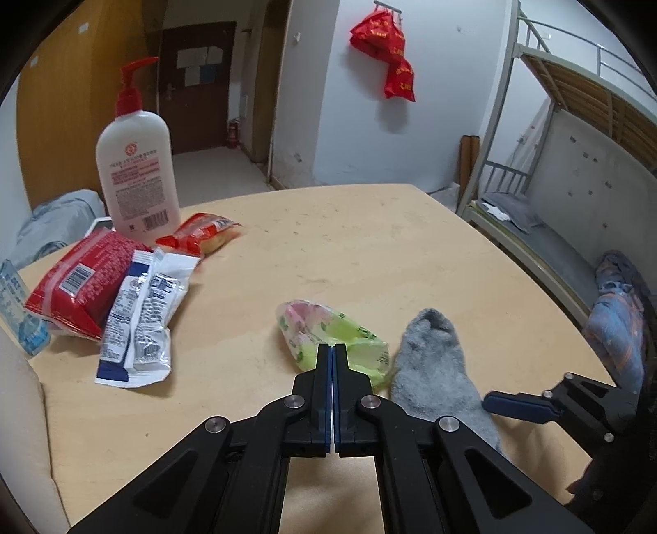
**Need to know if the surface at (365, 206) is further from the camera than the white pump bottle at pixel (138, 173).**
Yes

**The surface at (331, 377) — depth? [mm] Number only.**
95

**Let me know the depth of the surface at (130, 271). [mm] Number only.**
166

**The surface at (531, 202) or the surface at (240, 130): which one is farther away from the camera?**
surface at (240, 130)

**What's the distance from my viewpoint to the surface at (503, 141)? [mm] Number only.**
1559

